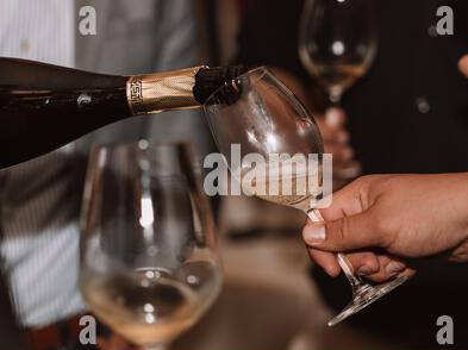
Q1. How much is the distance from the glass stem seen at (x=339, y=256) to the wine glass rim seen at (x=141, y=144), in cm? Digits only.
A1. 18

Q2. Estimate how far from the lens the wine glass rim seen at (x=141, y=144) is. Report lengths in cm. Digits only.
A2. 84

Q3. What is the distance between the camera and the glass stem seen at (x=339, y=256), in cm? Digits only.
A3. 82

